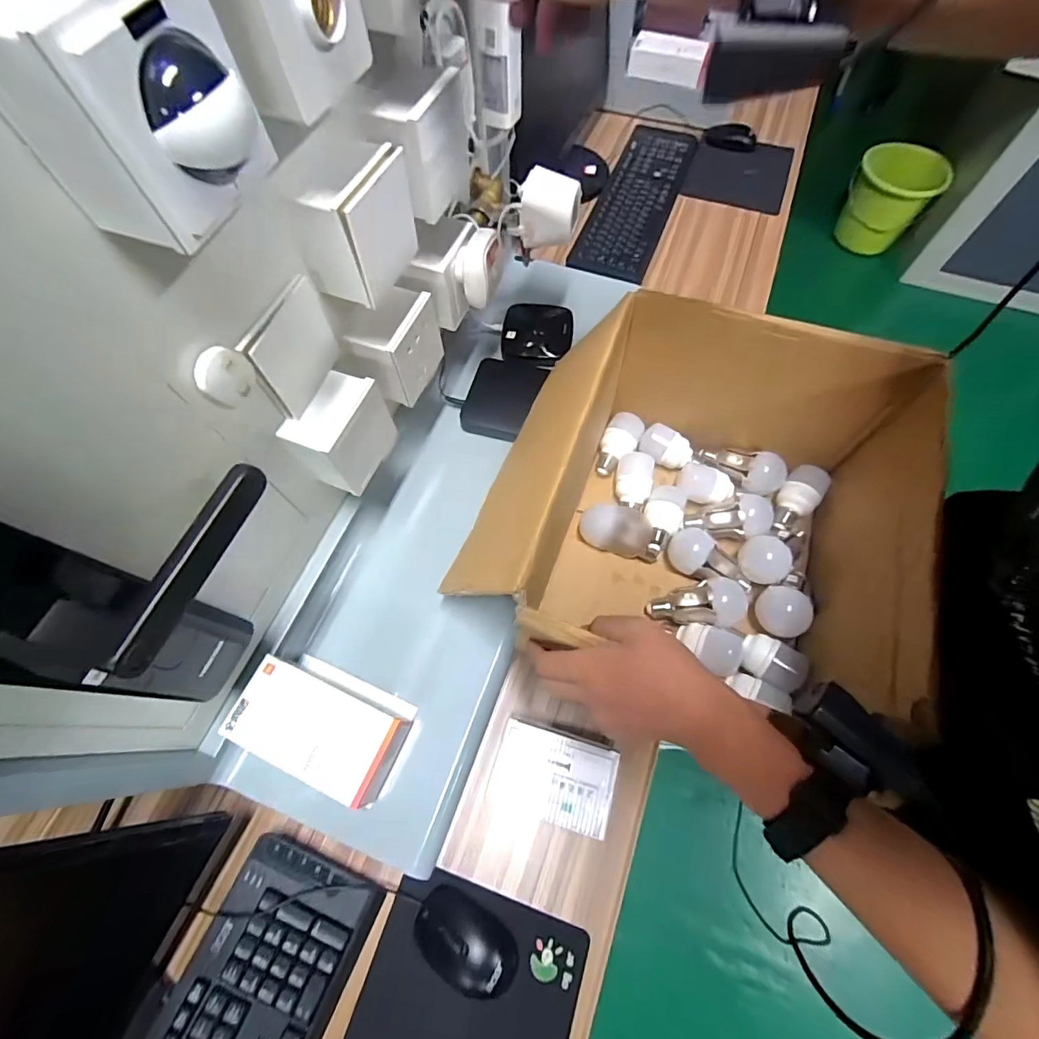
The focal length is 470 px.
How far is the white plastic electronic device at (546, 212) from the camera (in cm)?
58.8
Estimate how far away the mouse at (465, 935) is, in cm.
46.8
